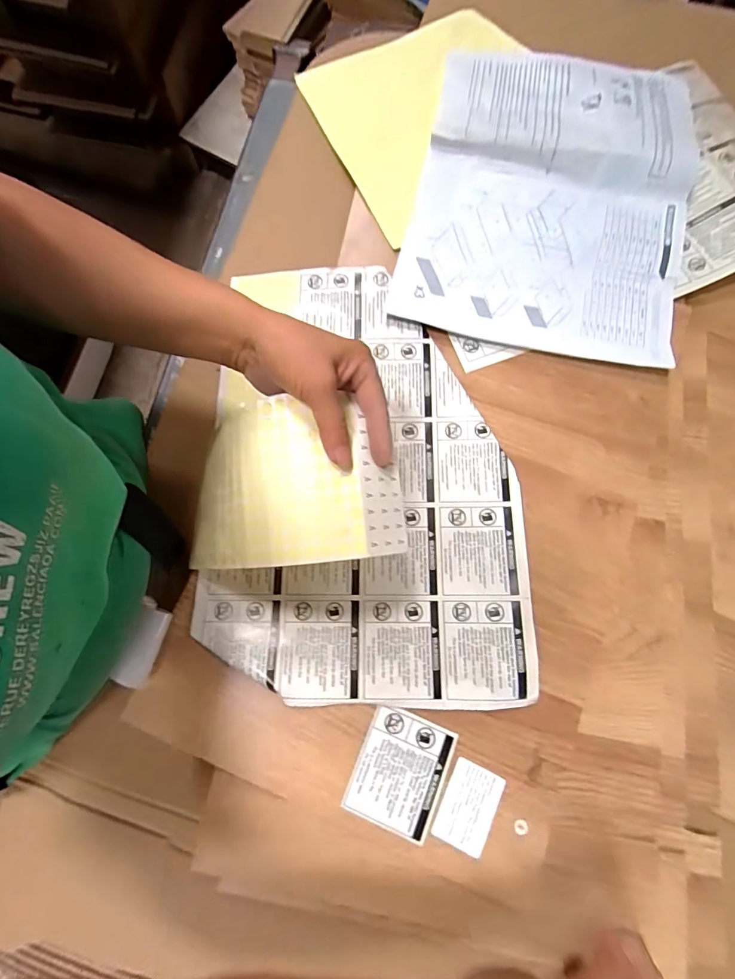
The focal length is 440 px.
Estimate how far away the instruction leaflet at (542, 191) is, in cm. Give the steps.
Edge pixels: (578, 58), (528, 349)
Physical size ≈ 31.8 cm
Apparent size = √((578 − 528)² + (349 − 58)²) = 295 px
Depth = focal length × physical size ÷ apparent size = 440 × 31.8 ÷ 295 = 47.4 cm
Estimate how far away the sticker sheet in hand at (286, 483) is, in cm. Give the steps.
Edge pixels: (200, 490), (401, 490)
Physical size ≈ 15.8 cm
Apparent size = 401 − 200 = 201 px
Depth = focal length × physical size ÷ apparent size = 440 × 15.8 ÷ 201 = 34.6 cm
